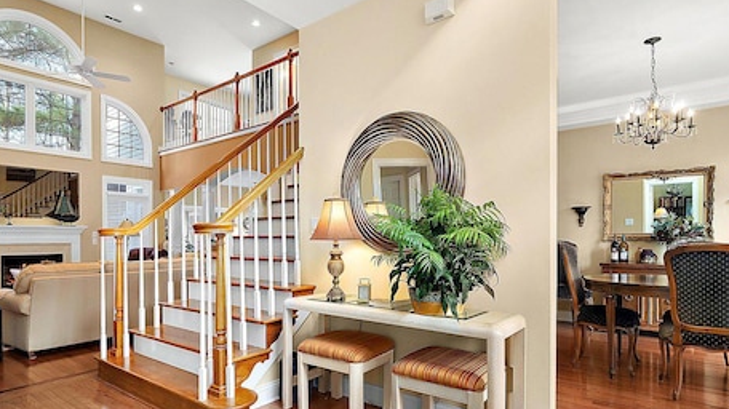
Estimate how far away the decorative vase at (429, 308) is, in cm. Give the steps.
Edge pixels: (411, 306), (442, 309)
Real size ≈ 16.8 cm
Size in the image = √((442 - 411)² + (309 - 306)²) = 31 px
Focal length ≈ 420 px
Depth = focal length × real size / size in the image = 420 × 16.8 / 31 = 227.6 cm
